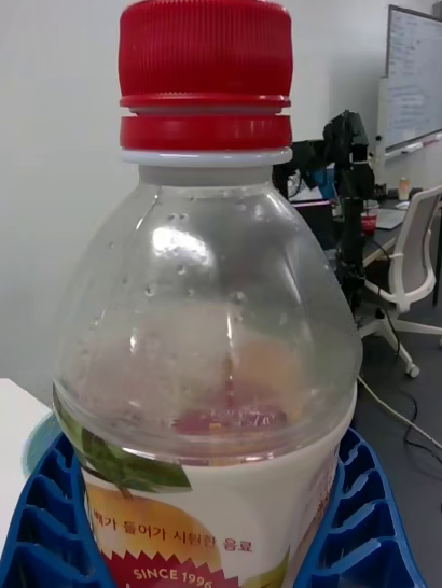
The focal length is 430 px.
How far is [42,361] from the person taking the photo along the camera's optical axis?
1615 millimetres

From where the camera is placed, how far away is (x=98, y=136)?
160.5 cm

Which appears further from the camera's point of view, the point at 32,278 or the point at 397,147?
the point at 397,147

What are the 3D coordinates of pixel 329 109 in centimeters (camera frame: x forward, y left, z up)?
(289.8, -74.1, 126.8)

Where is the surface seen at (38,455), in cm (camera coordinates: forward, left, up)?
(40.9, 18.0, -15.9)

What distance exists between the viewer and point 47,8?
137.3 centimetres

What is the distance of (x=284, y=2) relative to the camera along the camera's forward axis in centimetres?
233.8

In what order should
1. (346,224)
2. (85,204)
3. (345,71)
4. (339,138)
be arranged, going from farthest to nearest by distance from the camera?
(345,71) → (85,204) → (346,224) → (339,138)

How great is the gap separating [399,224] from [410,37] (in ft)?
5.68

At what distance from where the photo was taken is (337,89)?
116.00 inches

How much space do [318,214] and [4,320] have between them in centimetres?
131.8

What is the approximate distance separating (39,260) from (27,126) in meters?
0.46

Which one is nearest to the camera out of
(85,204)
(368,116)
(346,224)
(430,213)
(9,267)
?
(346,224)

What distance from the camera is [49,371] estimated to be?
164.7 centimetres

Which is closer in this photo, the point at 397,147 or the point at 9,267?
the point at 9,267

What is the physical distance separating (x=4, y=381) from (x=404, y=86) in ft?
10.75

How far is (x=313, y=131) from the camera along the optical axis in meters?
2.79

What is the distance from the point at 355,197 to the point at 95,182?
3.891 feet

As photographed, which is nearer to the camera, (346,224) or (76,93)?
(346,224)

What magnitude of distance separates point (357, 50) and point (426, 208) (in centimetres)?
175.5

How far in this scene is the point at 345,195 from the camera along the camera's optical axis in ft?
2.41

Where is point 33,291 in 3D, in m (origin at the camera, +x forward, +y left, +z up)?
(1.524, 0.686, 0.010)

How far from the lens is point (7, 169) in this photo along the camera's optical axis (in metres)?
1.36
